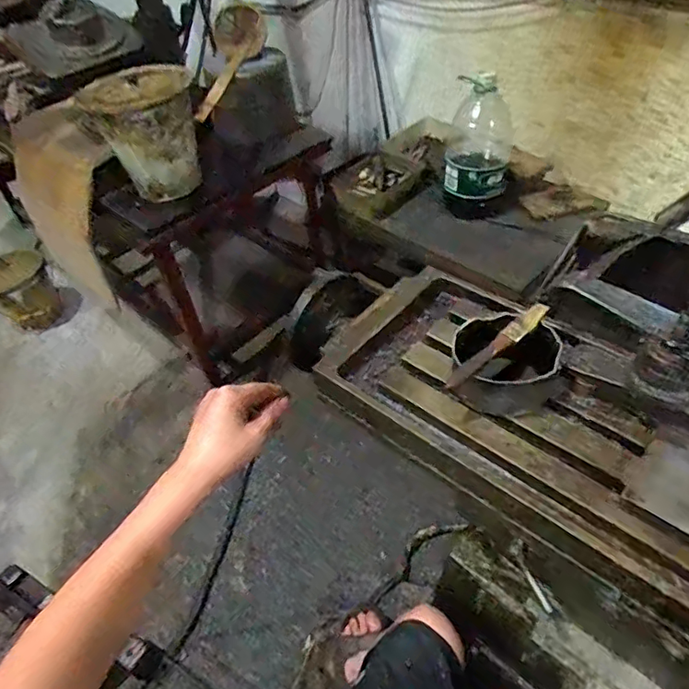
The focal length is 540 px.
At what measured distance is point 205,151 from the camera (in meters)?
1.36

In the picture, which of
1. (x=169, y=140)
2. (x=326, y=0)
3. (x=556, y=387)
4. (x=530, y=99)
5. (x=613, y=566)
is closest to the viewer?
(x=613, y=566)

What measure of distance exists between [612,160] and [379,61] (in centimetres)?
89.2

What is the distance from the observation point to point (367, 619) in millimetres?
1025

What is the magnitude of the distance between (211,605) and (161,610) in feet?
0.38

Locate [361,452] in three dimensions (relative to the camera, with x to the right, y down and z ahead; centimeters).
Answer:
(4.7, 30.0, 149.7)

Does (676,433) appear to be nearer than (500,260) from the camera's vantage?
Yes

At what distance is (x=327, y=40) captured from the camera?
6.325 ft

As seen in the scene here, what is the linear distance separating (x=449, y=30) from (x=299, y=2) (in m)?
0.52

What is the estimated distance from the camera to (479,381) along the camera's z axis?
1.835 feet

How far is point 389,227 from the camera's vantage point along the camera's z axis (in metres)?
1.62

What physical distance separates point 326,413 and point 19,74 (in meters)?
1.52

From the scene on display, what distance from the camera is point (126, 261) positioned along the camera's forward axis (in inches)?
76.18

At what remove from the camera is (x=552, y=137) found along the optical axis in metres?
1.65

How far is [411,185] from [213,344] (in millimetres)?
821

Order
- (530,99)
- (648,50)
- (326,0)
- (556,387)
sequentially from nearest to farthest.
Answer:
1. (556,387)
2. (648,50)
3. (530,99)
4. (326,0)

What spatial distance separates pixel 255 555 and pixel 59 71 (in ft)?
4.19

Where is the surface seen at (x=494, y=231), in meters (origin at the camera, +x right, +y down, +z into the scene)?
(0.389, -0.293, 1.402)

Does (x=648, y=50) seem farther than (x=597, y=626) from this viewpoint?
Yes

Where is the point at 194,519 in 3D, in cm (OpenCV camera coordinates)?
(-39.0, 45.7, 140.5)

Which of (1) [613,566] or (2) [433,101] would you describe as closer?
(1) [613,566]

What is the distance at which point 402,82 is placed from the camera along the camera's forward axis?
6.452ft

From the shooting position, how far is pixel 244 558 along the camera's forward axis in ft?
4.52
